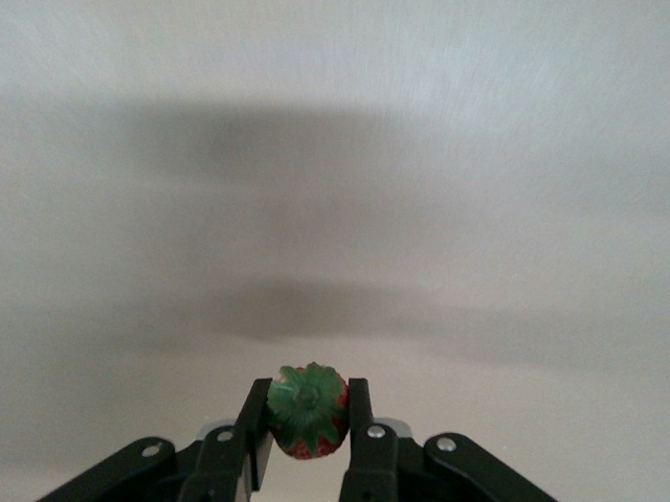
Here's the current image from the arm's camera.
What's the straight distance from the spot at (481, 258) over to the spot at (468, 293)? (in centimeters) 2.0 centimetres.
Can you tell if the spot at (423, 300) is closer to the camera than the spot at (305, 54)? No.
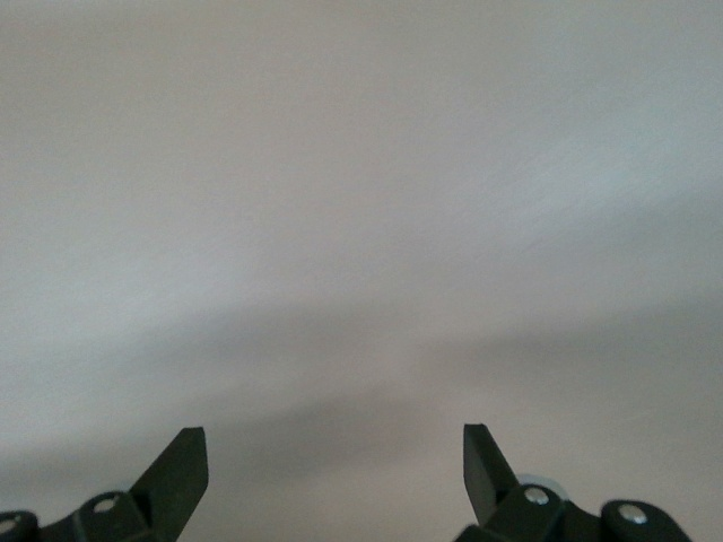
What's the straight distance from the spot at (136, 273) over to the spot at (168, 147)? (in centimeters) 8.8 centimetres.
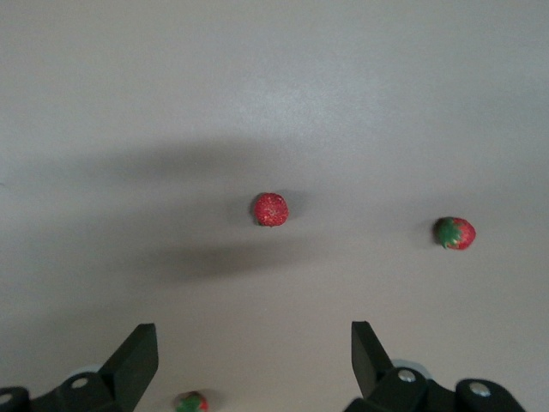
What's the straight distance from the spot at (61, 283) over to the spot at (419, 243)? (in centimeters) 36.0 centimetres.
